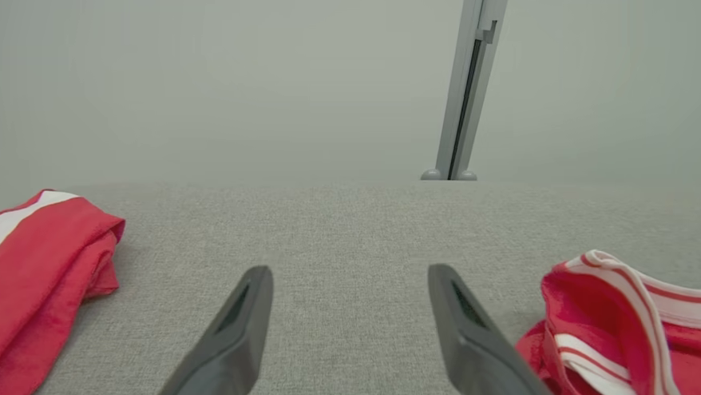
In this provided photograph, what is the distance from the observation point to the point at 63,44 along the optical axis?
26.04 inches

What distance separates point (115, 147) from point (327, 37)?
43.8 centimetres

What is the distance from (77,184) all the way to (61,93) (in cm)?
17.6

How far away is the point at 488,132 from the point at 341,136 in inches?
10.95

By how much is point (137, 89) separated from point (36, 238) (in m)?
0.522

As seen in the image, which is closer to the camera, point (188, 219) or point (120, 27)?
point (188, 219)

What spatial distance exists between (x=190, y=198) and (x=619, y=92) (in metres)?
0.754

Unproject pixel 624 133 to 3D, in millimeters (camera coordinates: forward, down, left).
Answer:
(758, -125, -532)

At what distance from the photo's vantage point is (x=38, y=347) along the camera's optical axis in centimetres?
20.2

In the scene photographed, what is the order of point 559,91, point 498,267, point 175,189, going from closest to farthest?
point 498,267, point 175,189, point 559,91

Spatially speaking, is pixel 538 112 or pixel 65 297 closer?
pixel 65 297

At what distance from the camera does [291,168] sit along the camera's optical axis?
77.8 centimetres

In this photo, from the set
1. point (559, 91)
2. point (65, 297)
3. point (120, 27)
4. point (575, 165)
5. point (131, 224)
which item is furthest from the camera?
point (575, 165)

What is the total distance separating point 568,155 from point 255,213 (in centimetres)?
67.5

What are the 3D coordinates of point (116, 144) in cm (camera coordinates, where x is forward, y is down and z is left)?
(74.3, -9.6, 43.1)

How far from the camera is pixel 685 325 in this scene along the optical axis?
20.0 centimetres

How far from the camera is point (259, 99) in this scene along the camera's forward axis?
715 mm

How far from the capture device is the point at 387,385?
195 mm

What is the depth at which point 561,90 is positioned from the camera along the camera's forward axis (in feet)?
2.364

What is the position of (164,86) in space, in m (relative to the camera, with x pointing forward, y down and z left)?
(0.698, -0.186, 0.316)

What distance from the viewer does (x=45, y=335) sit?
20.8cm

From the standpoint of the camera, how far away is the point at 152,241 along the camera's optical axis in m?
0.315

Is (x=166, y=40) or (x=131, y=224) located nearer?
(x=131, y=224)
